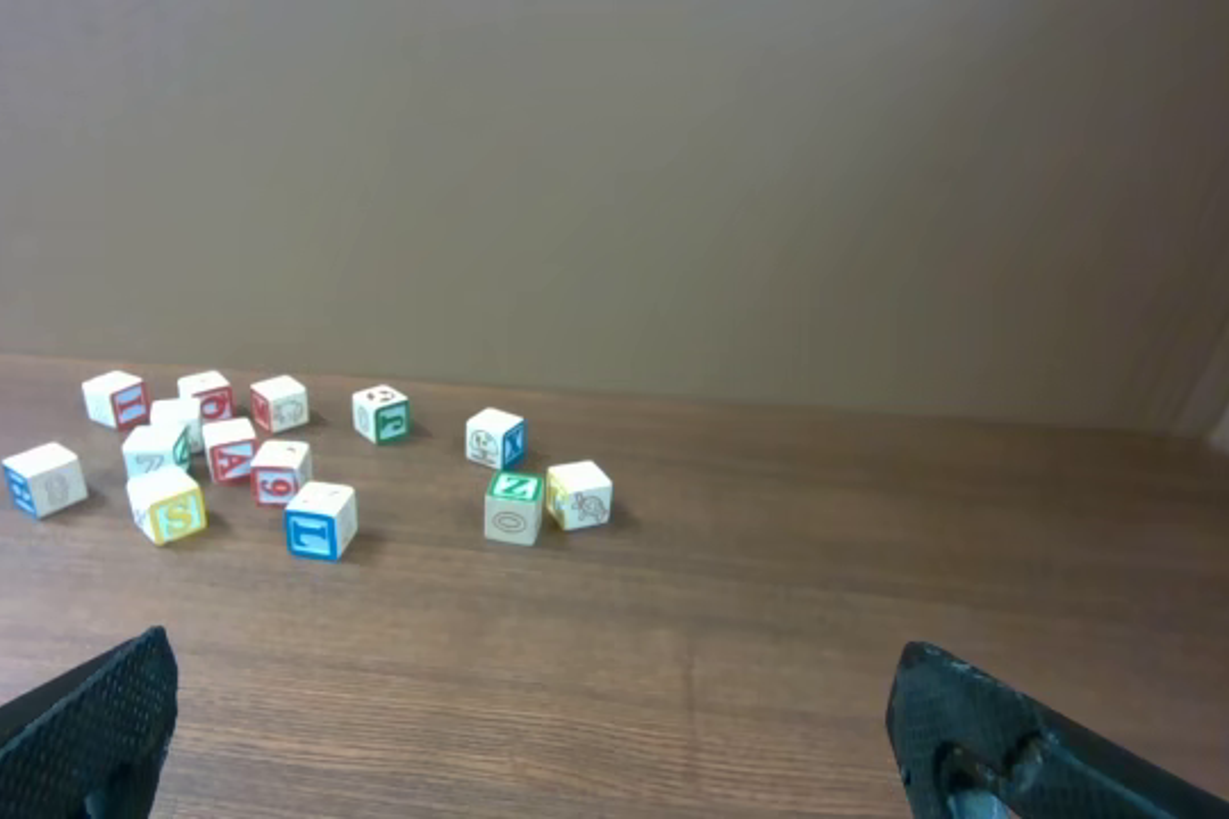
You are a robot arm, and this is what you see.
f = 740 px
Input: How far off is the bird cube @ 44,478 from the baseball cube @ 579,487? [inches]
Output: Approx. 12.4 in.
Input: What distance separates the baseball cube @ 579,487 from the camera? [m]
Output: Approx. 0.444 m.
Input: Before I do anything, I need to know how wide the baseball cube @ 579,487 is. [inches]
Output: Approx. 1.5 in.
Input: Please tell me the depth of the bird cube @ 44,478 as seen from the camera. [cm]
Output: Approx. 42.9 cm.
